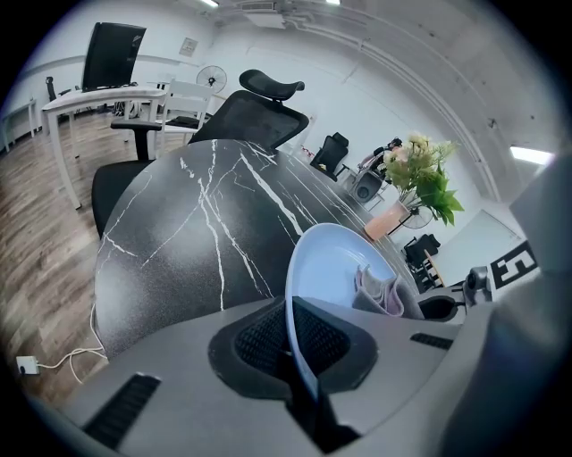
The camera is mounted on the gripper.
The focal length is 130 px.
distance from camera to the spot at (303, 155): 2.37 metres
3D dist the spot at (228, 149) to the spot at (303, 155): 2.48 metres
the spot at (263, 150) depth value: 0.39 metres
